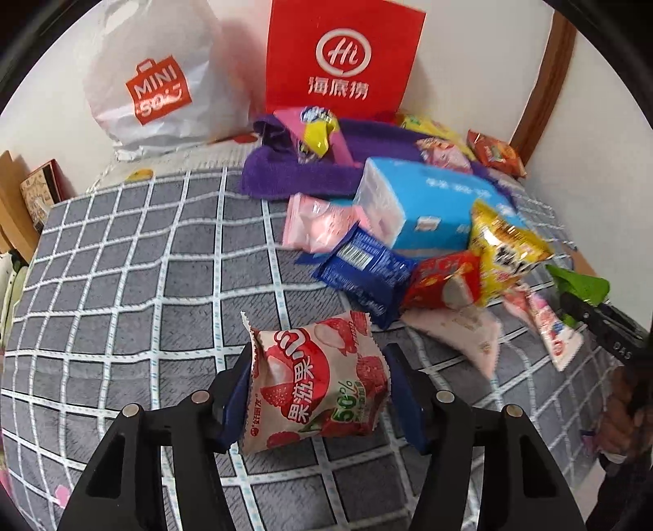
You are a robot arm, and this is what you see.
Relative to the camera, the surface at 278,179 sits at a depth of 20.8 centimeters.
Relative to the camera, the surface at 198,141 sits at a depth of 30.8 centimeters.
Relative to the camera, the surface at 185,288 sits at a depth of 15.7 centimeters.
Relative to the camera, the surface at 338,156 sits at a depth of 24.4 centimeters.
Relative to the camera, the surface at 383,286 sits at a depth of 15.8 centimeters.
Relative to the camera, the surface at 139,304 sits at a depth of 14.3 centimeters.
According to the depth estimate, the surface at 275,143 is 28.4 centimeters from the camera.
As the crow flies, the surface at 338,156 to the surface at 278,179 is 8.0 centimeters.
